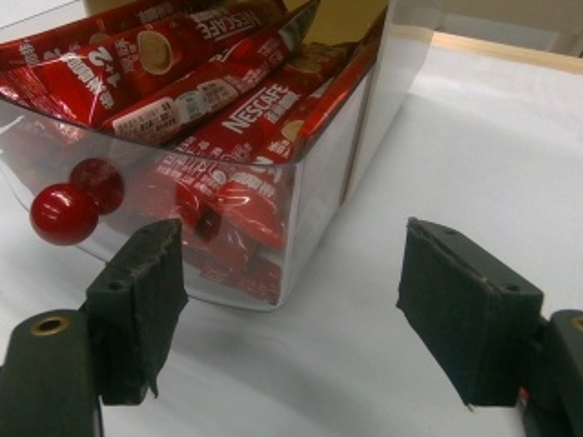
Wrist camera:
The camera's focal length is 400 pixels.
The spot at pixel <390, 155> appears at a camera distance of 9 inches.
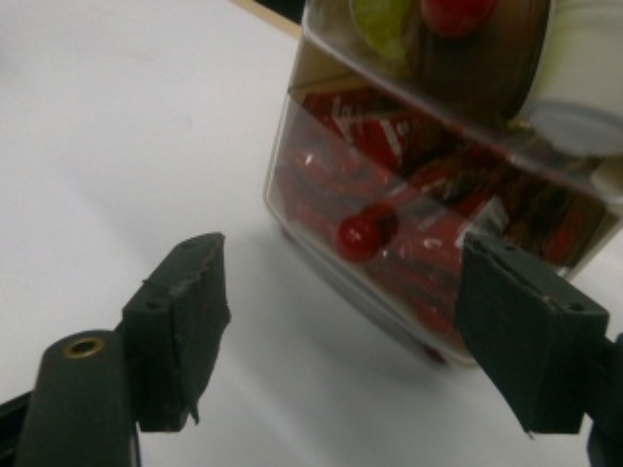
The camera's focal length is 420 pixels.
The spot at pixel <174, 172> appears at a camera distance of 10 inches.
